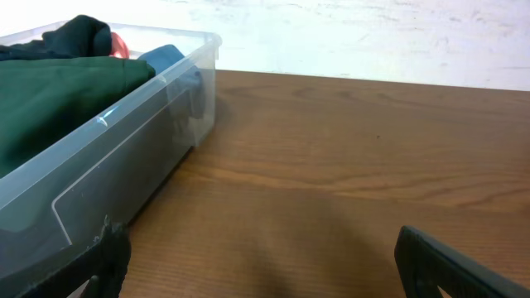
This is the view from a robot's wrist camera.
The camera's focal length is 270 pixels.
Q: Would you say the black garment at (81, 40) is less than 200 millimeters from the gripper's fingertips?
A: No.
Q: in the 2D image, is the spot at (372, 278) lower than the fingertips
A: Yes.
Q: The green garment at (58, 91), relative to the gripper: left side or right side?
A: left
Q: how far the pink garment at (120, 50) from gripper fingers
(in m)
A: 0.390
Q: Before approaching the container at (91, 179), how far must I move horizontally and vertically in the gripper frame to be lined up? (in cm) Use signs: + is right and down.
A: [-13.4, 3.8]
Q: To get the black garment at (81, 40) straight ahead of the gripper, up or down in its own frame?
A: up
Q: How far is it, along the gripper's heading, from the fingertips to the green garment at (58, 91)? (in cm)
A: 14.7
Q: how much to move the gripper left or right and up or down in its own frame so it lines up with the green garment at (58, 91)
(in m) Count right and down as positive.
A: [-0.170, -0.022]
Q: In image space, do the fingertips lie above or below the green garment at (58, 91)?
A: Below.
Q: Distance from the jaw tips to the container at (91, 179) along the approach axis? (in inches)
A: 4.2
